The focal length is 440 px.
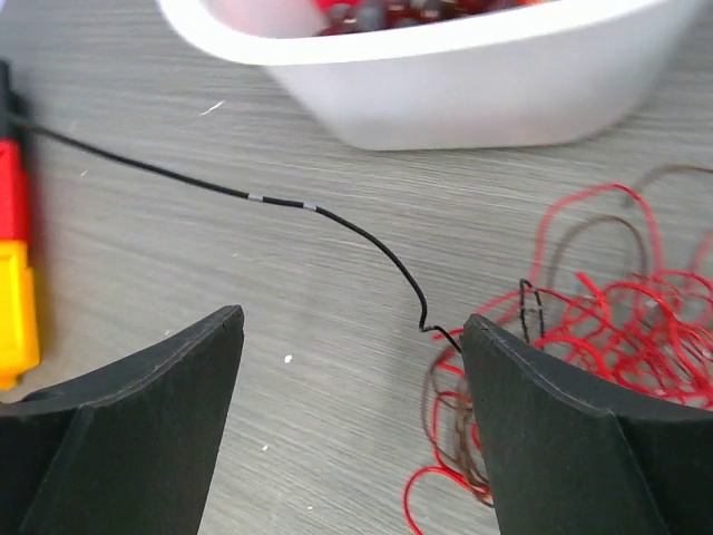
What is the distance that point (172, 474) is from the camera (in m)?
0.095

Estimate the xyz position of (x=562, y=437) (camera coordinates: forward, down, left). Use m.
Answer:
(0.077, 0.030, -0.036)

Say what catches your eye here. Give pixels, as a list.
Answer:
- black cable (335,217)

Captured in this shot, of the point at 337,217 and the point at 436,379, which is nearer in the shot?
the point at 436,379

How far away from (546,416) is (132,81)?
1.629 feet

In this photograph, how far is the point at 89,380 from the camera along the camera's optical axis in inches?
3.33

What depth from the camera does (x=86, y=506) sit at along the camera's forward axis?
0.069 metres

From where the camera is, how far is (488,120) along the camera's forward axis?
0.237 meters

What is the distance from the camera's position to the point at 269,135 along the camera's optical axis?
0.361 m

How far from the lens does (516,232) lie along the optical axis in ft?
0.894

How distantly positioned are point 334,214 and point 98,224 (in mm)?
245

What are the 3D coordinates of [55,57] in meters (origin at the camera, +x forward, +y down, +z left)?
(0.500, -0.243, 0.351)

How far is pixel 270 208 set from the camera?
1.126 feet

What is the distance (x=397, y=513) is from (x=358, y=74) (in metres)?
0.244

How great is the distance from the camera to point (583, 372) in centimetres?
9.3

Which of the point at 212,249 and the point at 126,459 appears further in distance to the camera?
the point at 212,249

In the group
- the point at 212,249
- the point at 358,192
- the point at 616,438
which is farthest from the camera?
the point at 212,249

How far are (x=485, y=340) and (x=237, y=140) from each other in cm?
31.2
